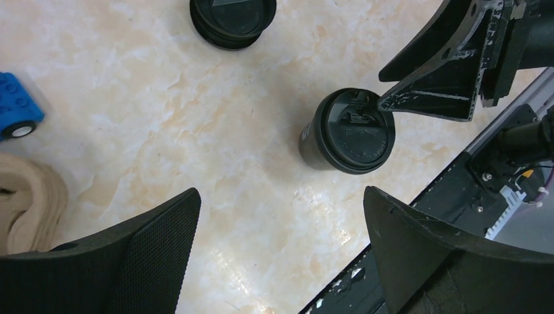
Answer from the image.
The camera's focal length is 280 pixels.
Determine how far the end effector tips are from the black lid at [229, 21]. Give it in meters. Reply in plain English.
The distance separating the black lid at [229, 21] from the fingertips is 0.248 m.
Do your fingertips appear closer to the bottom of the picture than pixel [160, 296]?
No.
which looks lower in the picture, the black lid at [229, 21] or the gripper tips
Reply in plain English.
In the picture, the gripper tips appear lower than the black lid at [229, 21].
